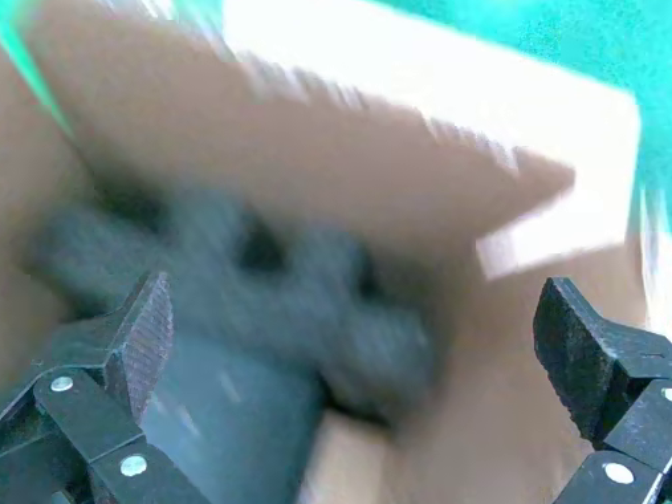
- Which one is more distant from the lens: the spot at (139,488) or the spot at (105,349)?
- the spot at (105,349)
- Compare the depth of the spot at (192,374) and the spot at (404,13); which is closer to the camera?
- the spot at (192,374)
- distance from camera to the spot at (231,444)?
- 38.5cm
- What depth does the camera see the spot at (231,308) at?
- 34.0cm
